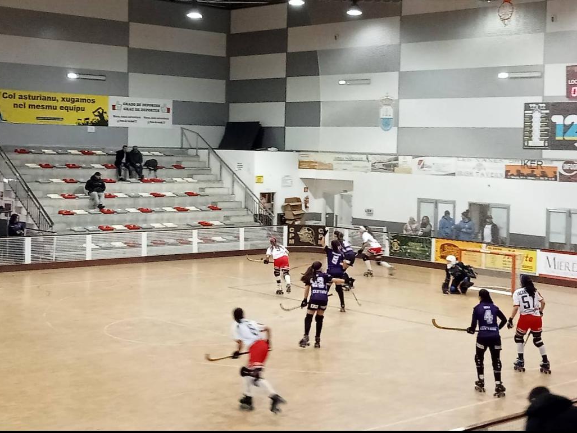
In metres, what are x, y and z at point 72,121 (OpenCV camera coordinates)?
(-8.80, -3.88, 34.25)

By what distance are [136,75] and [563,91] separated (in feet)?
60.2

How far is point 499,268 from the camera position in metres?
25.1

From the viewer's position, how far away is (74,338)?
16.4 m

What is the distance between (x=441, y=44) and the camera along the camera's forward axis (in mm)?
29348

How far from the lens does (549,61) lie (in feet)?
84.6

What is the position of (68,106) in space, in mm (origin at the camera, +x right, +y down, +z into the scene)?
(-8891, -4470, 34066)

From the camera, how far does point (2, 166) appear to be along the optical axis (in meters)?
30.0

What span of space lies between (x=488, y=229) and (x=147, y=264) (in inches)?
448

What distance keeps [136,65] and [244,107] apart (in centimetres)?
512

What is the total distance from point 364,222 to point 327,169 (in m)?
2.97

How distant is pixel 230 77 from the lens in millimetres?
38450

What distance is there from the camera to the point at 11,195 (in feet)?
96.0

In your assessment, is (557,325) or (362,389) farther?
(557,325)

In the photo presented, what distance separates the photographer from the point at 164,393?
12.5 meters

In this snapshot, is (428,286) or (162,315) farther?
(428,286)

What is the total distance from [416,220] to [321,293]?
1491 centimetres

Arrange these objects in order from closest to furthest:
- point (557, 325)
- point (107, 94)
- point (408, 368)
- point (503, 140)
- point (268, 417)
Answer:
1. point (268, 417)
2. point (408, 368)
3. point (557, 325)
4. point (503, 140)
5. point (107, 94)

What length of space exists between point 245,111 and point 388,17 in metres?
9.14

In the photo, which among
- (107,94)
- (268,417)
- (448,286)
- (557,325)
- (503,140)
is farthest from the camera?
(107,94)

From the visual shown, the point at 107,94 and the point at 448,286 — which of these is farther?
the point at 107,94

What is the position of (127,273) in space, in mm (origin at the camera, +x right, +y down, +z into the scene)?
(-4939, 1754, 25829)

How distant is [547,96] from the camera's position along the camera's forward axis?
85.1 ft
